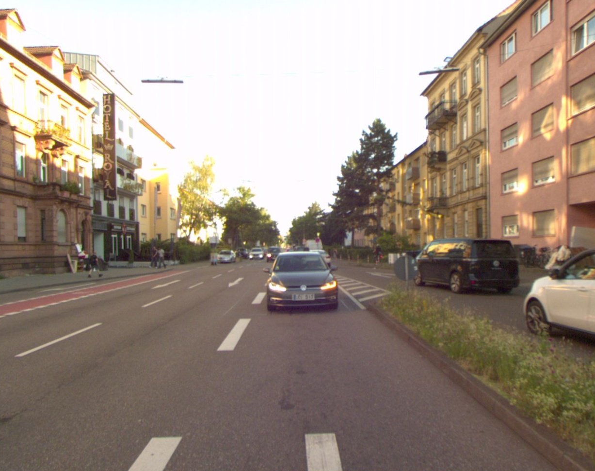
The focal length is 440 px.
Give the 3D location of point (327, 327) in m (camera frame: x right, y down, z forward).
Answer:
(0.61, 1.93, 9.21)

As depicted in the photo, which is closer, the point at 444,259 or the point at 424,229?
the point at 444,259

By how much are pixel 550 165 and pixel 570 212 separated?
148 inches

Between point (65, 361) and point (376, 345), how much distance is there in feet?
16.5

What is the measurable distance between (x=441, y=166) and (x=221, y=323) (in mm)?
34184

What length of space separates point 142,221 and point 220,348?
140 feet

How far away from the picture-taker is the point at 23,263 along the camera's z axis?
25550mm

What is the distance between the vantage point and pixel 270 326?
9.32 m

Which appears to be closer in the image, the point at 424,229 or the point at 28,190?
the point at 28,190

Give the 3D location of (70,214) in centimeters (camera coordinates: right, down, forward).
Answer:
(-1523, -135, 2934)

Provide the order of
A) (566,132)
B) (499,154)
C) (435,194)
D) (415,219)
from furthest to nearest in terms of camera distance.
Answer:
1. (415,219)
2. (435,194)
3. (499,154)
4. (566,132)

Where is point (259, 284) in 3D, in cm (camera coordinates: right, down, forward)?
(-178, 227, 2019)

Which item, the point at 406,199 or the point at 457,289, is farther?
the point at 406,199

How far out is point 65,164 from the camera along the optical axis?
31.8m

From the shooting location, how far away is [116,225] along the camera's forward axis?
39520 millimetres

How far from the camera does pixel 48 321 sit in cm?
1099

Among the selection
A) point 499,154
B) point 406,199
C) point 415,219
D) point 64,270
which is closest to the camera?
point 64,270

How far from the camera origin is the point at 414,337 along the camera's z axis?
710cm

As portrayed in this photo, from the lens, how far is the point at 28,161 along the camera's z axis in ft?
87.3

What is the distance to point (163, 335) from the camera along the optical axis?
8597mm

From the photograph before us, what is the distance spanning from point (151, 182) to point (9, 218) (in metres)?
26.2

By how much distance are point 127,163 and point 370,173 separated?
24.7 metres

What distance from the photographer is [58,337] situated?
29.3 ft
